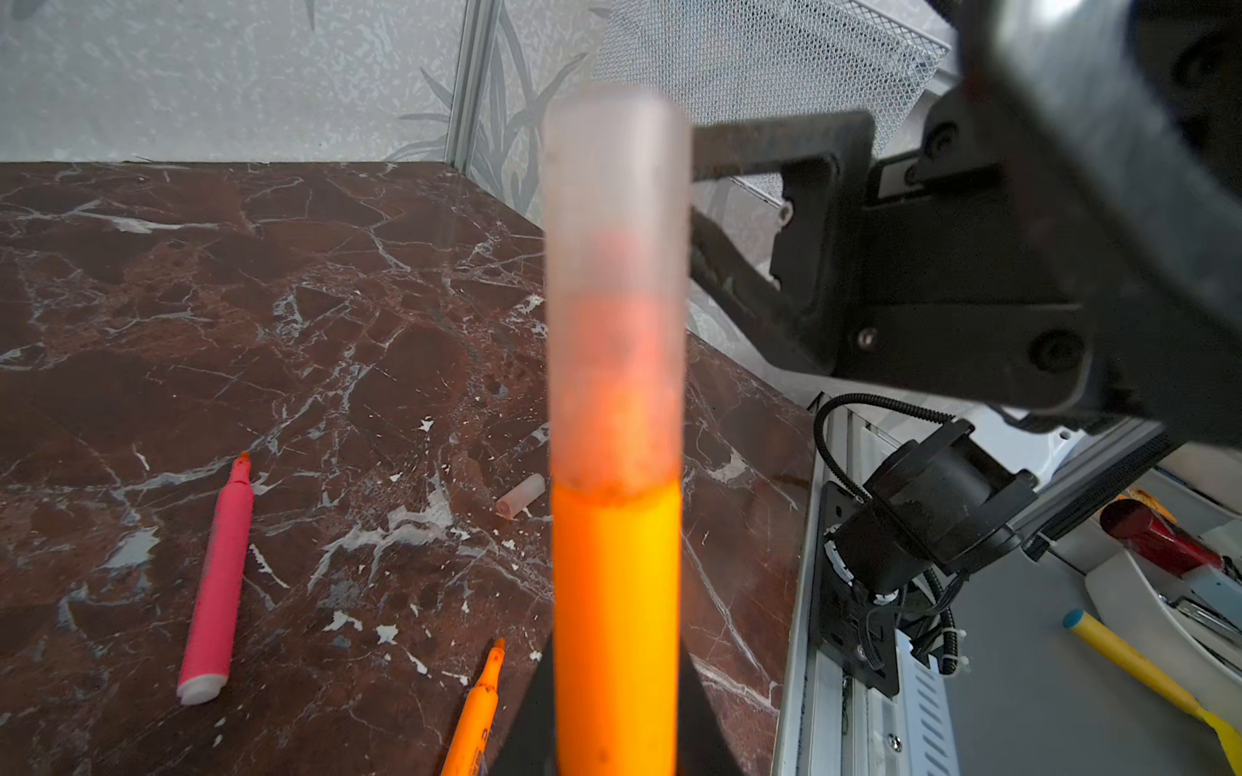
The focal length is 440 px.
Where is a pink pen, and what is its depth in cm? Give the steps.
Position in the image: (215, 577)
Edge pixels: (198, 704), (250, 460)
Size in pixels = √((250 − 198)² + (704 − 460)²) = 249 px
Real size ≈ 11.6 cm
Distance = focal length × real size / size in pixels = 440 × 11.6 / 249 = 20.5 cm
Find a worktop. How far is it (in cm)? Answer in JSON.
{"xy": [201, 302], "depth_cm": 33.0}
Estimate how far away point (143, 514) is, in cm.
22.4
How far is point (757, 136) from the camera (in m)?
0.099
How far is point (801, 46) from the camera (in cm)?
52.4
